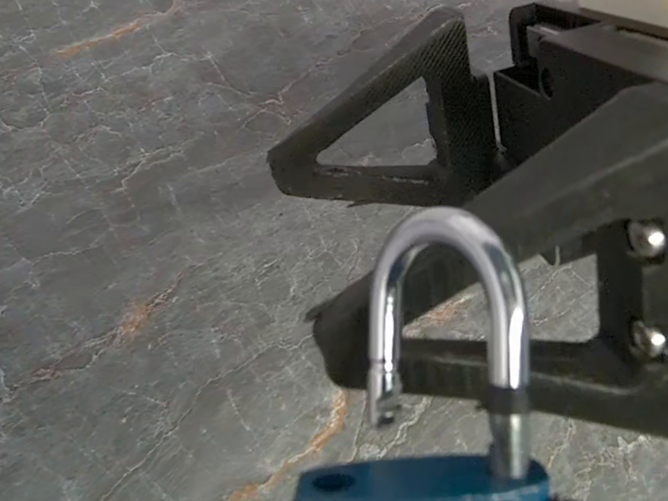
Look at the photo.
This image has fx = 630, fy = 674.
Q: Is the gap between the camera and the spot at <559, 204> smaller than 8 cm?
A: no
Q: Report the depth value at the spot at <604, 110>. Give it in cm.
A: 11 cm
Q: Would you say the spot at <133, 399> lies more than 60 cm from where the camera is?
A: no
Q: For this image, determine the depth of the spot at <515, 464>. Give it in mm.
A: 91 mm
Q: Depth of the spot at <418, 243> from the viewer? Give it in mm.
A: 107 mm
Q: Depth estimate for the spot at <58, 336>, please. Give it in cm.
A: 34 cm
